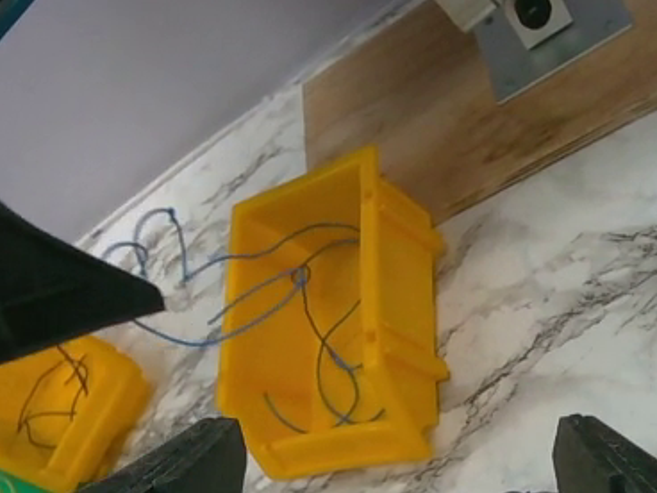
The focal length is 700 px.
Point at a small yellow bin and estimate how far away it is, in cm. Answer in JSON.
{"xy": [343, 402], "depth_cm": 46.7}
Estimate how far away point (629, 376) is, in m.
0.370
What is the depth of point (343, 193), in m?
0.443
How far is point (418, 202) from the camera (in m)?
0.493
